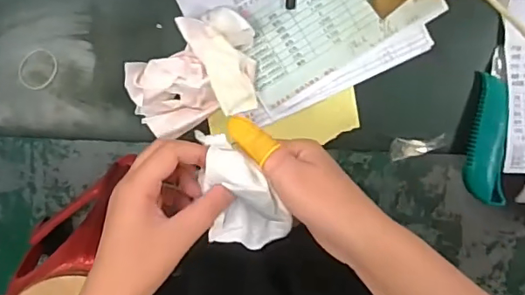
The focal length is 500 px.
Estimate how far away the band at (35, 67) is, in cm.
53.4
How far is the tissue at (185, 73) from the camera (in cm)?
50.1
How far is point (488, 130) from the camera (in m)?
0.502
